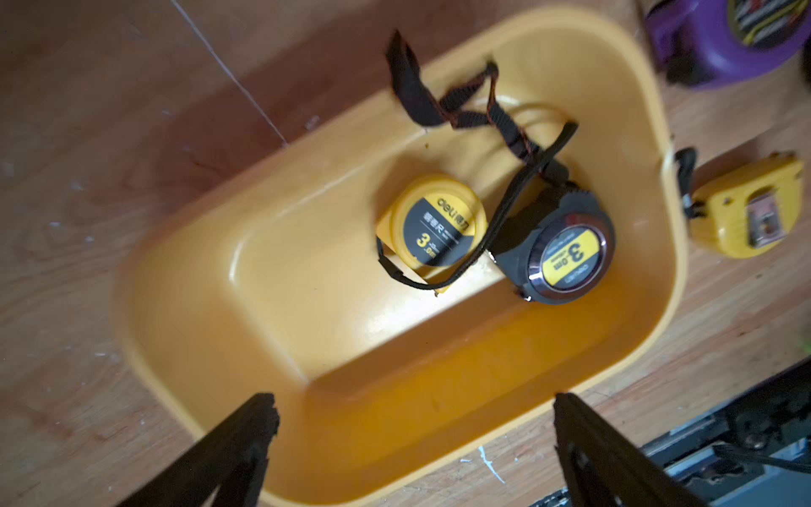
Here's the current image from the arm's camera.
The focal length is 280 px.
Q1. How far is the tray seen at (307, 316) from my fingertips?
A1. 122 mm

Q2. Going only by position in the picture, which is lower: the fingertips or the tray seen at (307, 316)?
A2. the fingertips

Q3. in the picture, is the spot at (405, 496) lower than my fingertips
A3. yes

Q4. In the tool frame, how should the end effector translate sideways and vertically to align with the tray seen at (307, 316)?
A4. 69 mm left; 40 mm down

